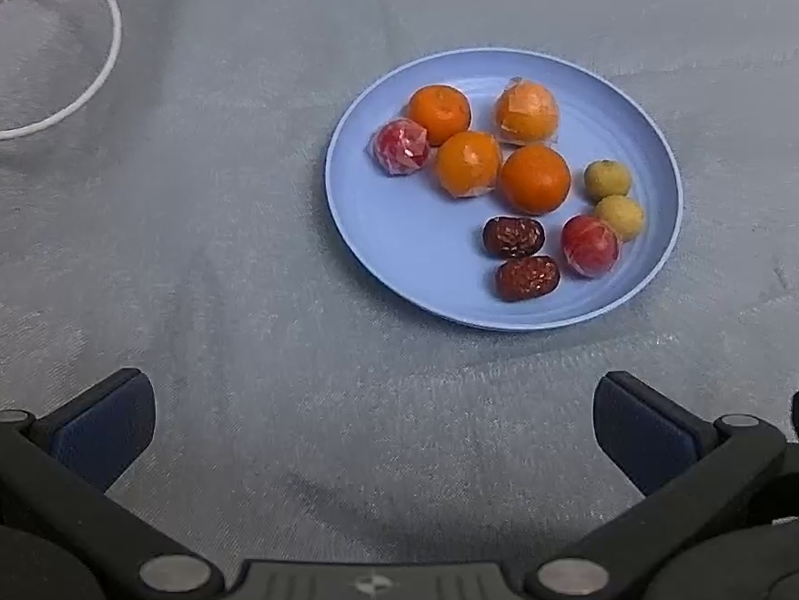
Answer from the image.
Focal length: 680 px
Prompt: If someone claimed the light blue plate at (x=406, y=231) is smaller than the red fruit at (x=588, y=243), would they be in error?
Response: yes

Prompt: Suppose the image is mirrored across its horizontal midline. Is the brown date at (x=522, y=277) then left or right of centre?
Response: right

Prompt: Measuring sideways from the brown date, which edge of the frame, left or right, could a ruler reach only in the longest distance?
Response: left

